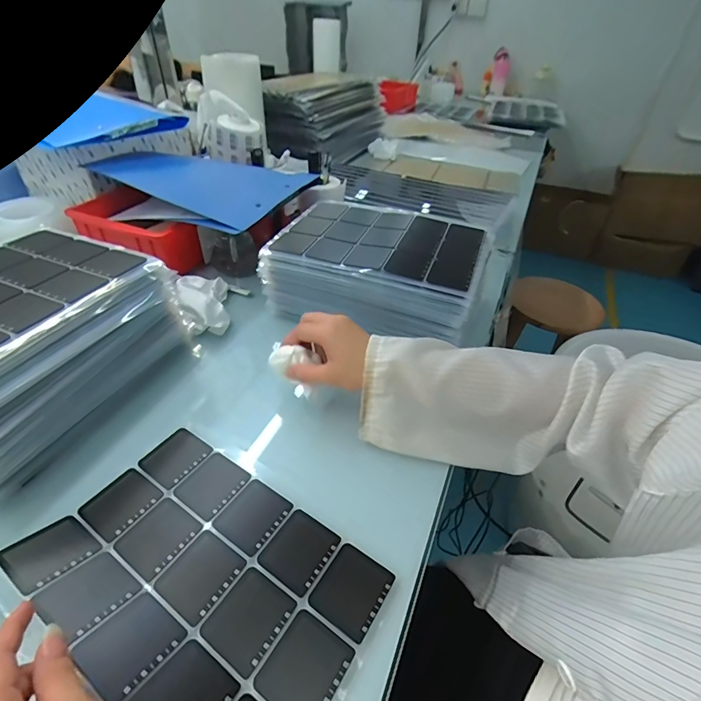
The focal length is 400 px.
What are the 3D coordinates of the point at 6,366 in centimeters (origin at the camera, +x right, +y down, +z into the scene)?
(-29.5, 1.3, 33.8)

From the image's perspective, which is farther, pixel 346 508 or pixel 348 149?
pixel 348 149

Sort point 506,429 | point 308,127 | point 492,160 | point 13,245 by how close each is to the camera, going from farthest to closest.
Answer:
point 492,160 > point 308,127 > point 13,245 > point 506,429

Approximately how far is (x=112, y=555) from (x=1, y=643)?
9.0cm

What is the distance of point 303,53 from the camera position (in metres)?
2.162

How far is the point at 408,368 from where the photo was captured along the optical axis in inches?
14.89

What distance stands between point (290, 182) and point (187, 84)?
890 millimetres

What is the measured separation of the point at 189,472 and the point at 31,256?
31.7 centimetres

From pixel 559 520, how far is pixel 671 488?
0.689 metres

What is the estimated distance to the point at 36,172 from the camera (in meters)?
0.697

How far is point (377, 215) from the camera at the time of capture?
0.594 metres

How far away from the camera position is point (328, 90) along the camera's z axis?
1108 mm

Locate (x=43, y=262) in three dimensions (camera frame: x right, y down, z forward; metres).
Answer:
(-0.346, -0.099, 0.443)

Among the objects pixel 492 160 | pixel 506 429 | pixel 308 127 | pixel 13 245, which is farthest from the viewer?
pixel 492 160

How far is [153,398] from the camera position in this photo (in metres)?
0.499

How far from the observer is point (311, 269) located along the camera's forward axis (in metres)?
0.501

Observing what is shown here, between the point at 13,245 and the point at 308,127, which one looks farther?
the point at 308,127

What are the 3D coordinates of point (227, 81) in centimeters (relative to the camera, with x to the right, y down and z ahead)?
(-28.7, -63.1, 92.3)

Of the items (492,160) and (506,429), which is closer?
(506,429)

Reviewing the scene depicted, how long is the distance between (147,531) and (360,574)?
0.609ft

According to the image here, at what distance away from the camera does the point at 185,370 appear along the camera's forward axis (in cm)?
54.2

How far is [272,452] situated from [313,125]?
36.21 inches

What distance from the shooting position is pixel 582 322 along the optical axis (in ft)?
4.111
